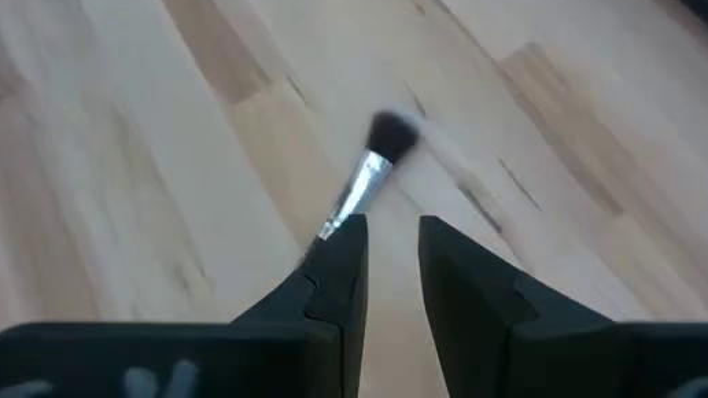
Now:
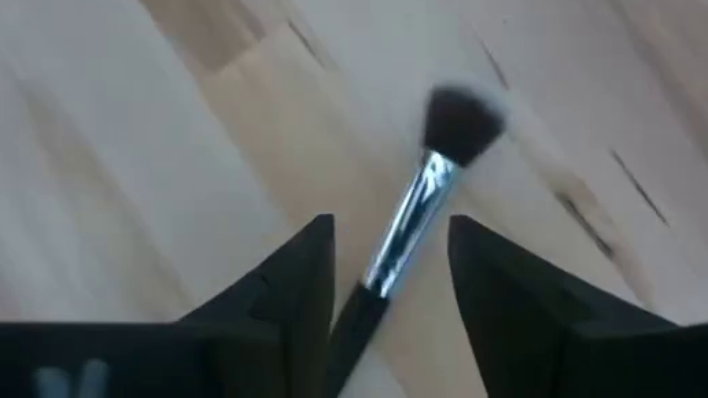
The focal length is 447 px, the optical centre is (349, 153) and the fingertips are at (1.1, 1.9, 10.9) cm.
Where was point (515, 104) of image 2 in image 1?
[430, 127]
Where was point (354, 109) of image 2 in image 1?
[324, 128]
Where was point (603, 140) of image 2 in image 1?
[491, 149]
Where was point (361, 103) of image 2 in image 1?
[329, 124]
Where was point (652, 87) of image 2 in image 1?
[525, 118]
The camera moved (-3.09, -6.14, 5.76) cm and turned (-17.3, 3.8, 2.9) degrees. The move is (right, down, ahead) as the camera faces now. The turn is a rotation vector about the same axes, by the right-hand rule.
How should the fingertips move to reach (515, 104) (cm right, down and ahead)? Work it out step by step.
Same point in image 1: (430, 127)
Lens distortion: small
Corrected for the turn = (430, 127) rotated by (17.3, -3.8, -2.9) degrees = (399, -18)
Shift in y = -18 - 104 = -122 px
Pixels from centre = -18 - 153 = -171 px
Depth = (focal length * move down - pixels from centre * move ahead) / shift = (447 * (-6.14) - (-171) * 5.76) / (-122) = (-2744.58 - (-984.96)) / (-122) = -1759.62 / (-122) = 14.4 cm
Right of the camera = (x - centre x) * depth / focal length = (515 - 349) * 14.4 / 447 = 5.3 cm
Down from the camera = (y - centre y) * depth / focal length = (104 - 153) * 14.4 / 447 = -1.6 cm
From the fingertips = (right, down, depth) - fingertips = (5.3, -1.6, 14.4) - (1.1, 1.9, 10.9) = (4.2, -3.5, 3.5) cm
Would closing now pinch that exact spot? no
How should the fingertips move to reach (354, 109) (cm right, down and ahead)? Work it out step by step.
Same point in image 1: (324, 128)
Lens distortion: small
Corrected for the turn = (324, 128) rotated by (17.3, -3.8, -2.9) degrees = (286, -13)
Shift in y = -13 - 109 = -122 px
Pixels from centre = -13 - 153 = -166 px
Depth = (focal length * move down - pixels from centre * move ahead) / shift = (447 * (-6.14) - (-166) * 5.76) / (-122) = (-2744.58 - (-956.16)) / (-122) = -1788.42 / (-122) = 14.7 cm
Right of the camera = (x - centre x) * depth / focal length = (354 - 349) * 14.7 / 447 = 0.2 cm
Down from the camera = (y - centre y) * depth / focal length = (109 - 153) * 14.7 / 447 = -1.4 cm
From the fingertips = (right, down, depth) - fingertips = (0.2, -1.4, 14.7) - (1.1, 1.9, 10.9) = (-0.9, -3.3, 3.8) cm
Would closing now pinch that exact spot? no
